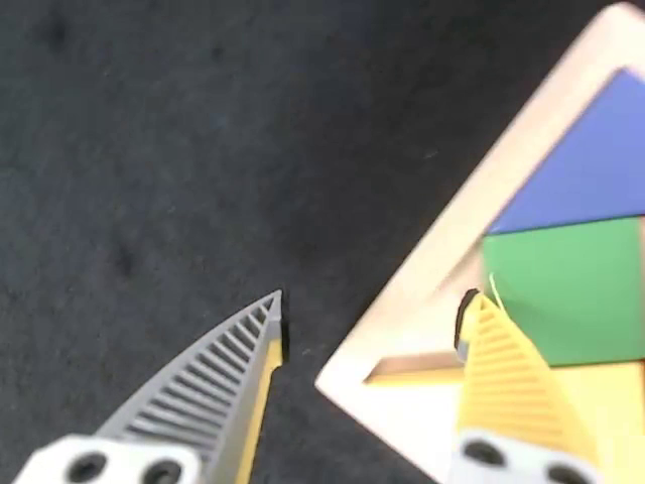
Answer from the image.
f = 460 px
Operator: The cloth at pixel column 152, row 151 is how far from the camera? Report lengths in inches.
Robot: 5.6 inches.
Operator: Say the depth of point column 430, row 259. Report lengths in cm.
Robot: 12.5 centimetres.
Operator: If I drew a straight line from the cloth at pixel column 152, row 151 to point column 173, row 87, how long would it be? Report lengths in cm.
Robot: 2.0 centimetres.
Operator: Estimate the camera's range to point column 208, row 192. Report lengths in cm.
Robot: 13.9 centimetres.
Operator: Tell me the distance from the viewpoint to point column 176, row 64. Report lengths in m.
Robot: 0.136 metres.
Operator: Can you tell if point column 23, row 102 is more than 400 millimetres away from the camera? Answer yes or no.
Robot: No.
